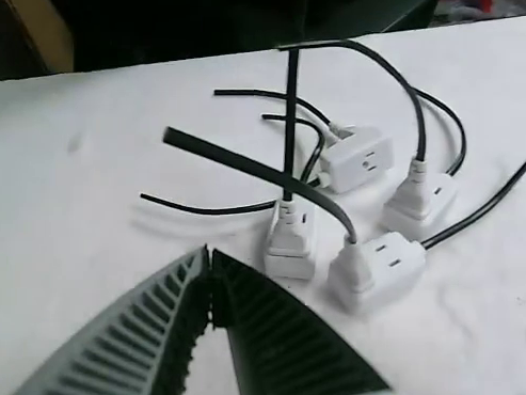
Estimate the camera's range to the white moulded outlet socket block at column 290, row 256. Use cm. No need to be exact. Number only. 27
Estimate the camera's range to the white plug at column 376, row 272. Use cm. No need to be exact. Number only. 26
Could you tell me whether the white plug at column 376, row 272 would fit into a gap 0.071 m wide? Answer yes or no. yes
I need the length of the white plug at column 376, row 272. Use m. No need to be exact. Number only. 0.06
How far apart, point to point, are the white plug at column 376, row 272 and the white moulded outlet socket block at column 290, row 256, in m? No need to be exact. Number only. 0.05
